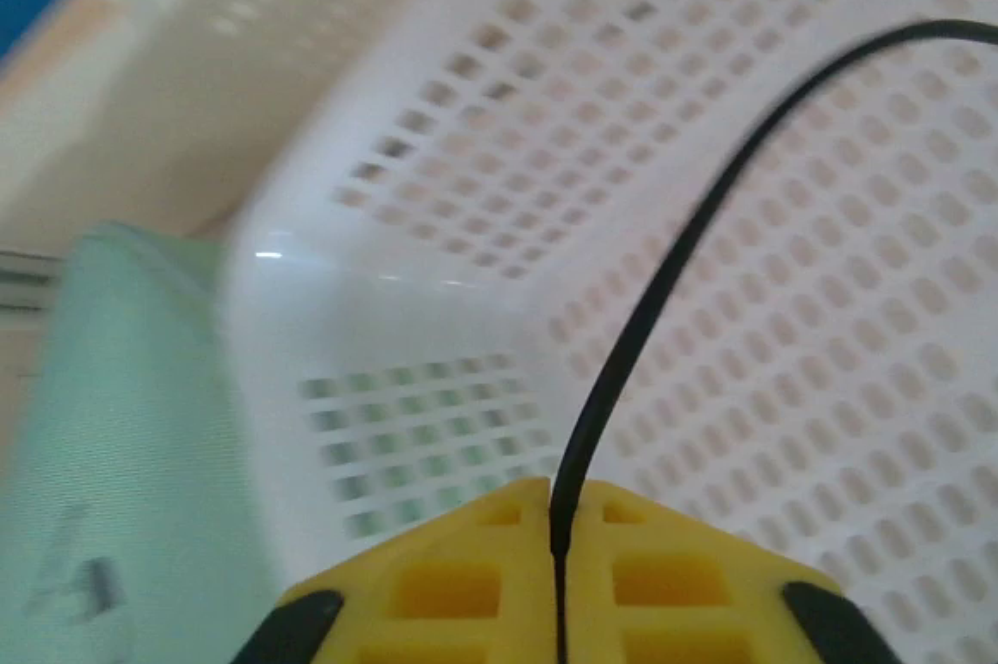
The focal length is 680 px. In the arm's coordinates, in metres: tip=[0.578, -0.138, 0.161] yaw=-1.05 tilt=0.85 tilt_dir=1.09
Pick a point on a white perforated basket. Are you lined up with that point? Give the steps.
White perforated basket: pixel (862, 391)
Going straight down, the gripper lands at: (790, 465)
Gap right in the image ≈ 0.023 m
Gap up in the image ≈ 0.020 m
Image right, in the arm's axes = (cos(yaw), sin(yaw)) = (cos(-1.05), sin(-1.05)) = (0.498, -0.867)
Image up, in the arm's axes = (-sin(yaw), cos(yaw)) = (0.867, 0.498)
Move = gap right × image right + gap up × image up = 0.023 × (0.498, -0.867) + 0.020 × (0.867, 0.498) = (0.029, -0.010) m
Target = tip + move = (0.578, -0.138) + (0.029, -0.010) = (0.607, -0.148) m
Length of the move = √(0.029² + (-0.010)²) = 0.031 m
Lined up (within 0.02 m)? 0.031 ≥ 0.02, so no
